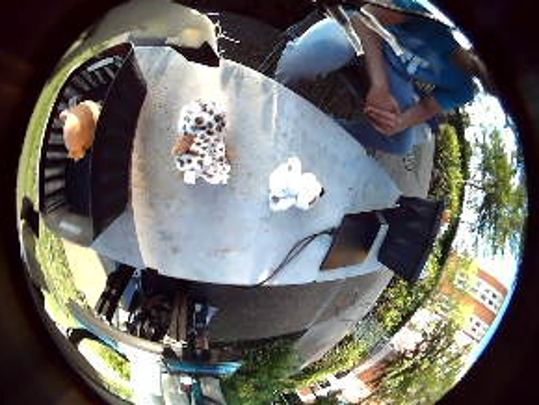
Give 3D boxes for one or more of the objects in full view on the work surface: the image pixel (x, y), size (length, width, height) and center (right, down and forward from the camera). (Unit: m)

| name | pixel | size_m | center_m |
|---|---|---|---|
| spotted dalmatian plush toy | [199, 151] | [0.146, 0.093, 0.094] | [-0.126, -0.107, 0.235] |
| white plush toy | [289, 186] | [0.116, 0.111, 0.076] | [0.051, -0.048, 0.330] |

